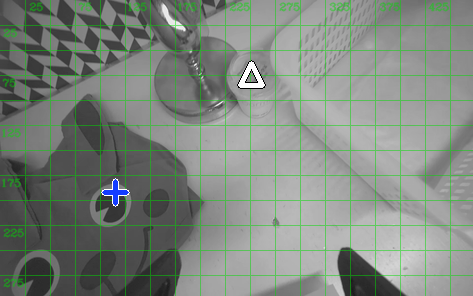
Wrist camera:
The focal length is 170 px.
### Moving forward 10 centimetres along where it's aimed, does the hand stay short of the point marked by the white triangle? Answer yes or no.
yes

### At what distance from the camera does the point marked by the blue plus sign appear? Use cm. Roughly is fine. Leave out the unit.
23

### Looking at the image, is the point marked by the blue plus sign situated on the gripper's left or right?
left

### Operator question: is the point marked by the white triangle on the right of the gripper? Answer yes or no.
yes

